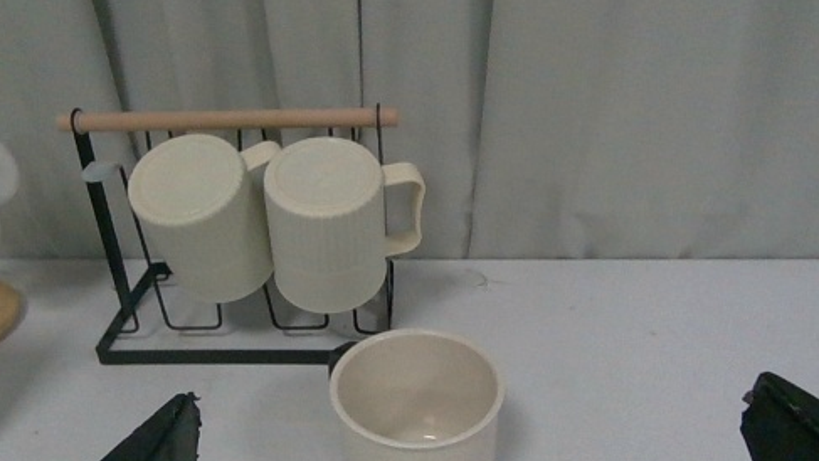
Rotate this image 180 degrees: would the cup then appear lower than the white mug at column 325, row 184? No
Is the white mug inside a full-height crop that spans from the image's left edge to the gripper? Yes
